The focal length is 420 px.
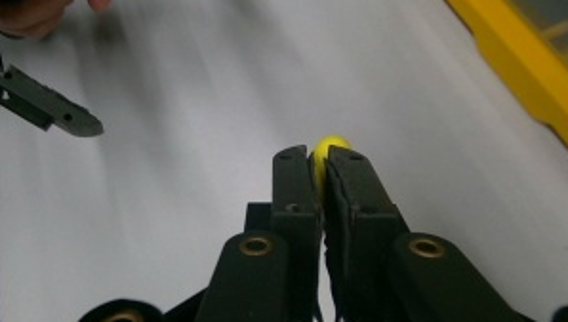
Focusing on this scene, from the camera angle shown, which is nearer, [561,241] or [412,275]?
[412,275]

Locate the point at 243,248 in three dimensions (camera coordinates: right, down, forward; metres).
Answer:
(-0.007, 0.014, 0.066)

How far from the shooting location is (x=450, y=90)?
222 mm

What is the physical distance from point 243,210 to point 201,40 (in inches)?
4.62

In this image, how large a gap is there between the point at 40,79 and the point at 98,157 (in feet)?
0.263

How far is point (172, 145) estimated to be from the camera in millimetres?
234

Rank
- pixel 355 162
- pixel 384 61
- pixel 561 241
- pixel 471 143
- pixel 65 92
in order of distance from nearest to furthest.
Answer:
1. pixel 355 162
2. pixel 561 241
3. pixel 471 143
4. pixel 384 61
5. pixel 65 92

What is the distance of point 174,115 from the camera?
24.1 cm

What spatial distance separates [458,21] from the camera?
9.38 inches

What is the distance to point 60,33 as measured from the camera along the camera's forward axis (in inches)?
11.10

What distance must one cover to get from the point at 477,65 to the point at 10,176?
275 mm

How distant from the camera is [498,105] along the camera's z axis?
0.214 metres

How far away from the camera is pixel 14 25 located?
22.0cm

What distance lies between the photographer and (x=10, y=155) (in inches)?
9.73

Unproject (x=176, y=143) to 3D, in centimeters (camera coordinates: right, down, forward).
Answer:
(-6.1, -1.0, 23.4)

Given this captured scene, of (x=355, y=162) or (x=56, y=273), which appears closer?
(x=355, y=162)

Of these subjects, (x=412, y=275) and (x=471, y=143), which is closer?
(x=412, y=275)

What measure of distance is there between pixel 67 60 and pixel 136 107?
0.070m

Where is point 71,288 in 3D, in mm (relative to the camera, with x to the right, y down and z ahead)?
(-108, 65, 209)

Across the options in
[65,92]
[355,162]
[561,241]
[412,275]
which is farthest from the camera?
[65,92]

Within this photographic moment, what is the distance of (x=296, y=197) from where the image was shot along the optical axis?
0.255 feet

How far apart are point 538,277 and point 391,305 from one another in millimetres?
146

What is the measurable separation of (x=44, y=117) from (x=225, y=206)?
93mm
